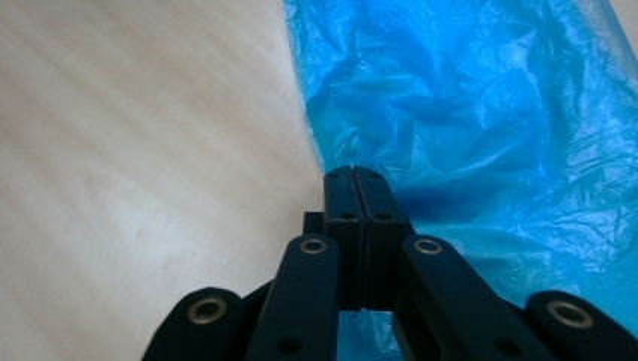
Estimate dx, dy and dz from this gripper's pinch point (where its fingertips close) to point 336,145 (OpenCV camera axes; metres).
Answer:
(-0.003, -0.019, 0.000)

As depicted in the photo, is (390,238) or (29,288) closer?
(390,238)

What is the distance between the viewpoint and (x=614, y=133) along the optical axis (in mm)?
102

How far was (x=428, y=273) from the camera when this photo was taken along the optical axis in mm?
64

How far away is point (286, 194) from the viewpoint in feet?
0.404

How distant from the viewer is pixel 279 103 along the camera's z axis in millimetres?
130

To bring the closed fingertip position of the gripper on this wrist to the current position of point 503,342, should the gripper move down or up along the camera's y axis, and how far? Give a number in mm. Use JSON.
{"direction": "down", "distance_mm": 17}

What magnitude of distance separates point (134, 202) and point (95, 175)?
0.020 meters

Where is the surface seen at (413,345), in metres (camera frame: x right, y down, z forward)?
(0.019, 0.034, 0.066)

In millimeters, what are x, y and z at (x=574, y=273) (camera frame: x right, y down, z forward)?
(74, 27, 94)

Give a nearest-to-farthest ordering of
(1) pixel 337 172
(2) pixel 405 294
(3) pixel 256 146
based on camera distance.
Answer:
(2) pixel 405 294 → (1) pixel 337 172 → (3) pixel 256 146

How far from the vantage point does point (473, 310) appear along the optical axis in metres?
0.054

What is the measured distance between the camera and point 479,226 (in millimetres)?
105

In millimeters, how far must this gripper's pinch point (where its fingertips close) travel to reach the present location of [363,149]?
19

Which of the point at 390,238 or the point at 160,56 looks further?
the point at 160,56

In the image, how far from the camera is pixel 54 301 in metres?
0.117

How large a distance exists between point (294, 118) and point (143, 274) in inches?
3.12

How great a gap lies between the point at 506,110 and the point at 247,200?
0.096 m

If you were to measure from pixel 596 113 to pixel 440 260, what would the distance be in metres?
0.085

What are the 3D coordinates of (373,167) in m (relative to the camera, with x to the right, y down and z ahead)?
(0.020, -0.004, 0.115)

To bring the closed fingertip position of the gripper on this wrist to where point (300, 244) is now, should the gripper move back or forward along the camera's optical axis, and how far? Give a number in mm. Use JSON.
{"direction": "back", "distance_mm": 38}

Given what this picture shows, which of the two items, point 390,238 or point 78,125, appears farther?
point 78,125

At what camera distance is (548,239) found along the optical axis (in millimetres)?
98

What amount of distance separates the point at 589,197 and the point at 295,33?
0.372 ft

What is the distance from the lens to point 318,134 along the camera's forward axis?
0.371 ft

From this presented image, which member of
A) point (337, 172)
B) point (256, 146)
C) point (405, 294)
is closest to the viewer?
point (405, 294)
